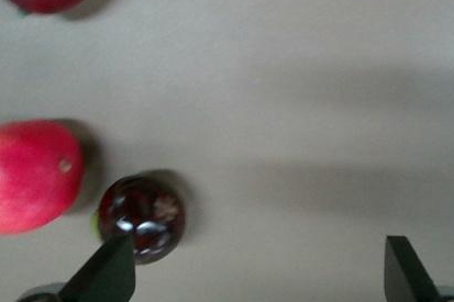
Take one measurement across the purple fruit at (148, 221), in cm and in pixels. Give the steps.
Physical size: about 5.8 cm
Edges: (106, 193), (178, 241)
Size in pixels = sqrt((178 - 106)^2 + (241 - 193)^2) = 87 px
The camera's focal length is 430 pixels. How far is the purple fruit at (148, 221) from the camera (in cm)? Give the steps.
Depth = focal length * physical size / size in pixels = 430 * 5.8 / 87 = 28.7 cm
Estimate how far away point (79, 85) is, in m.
0.317
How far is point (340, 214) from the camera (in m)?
0.329
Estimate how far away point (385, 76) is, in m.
0.318
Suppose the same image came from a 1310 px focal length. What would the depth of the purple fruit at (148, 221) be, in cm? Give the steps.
Depth = focal length * physical size / size in pixels = 1310 * 5.8 / 87 = 87.3 cm
